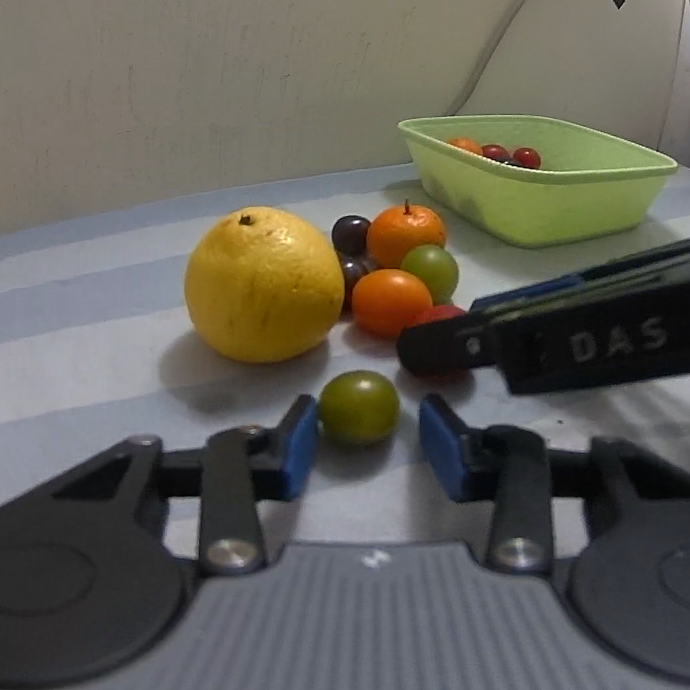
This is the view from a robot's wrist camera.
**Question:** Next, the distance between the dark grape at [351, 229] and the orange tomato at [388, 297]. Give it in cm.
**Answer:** 7.6 cm

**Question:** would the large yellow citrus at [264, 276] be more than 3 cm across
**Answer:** yes

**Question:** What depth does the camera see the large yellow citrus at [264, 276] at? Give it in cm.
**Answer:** 17.0 cm

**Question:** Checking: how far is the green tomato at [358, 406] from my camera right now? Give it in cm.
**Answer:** 15.0 cm

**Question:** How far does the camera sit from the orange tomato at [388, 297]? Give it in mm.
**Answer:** 199 mm

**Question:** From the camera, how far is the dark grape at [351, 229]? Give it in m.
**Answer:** 0.264 m

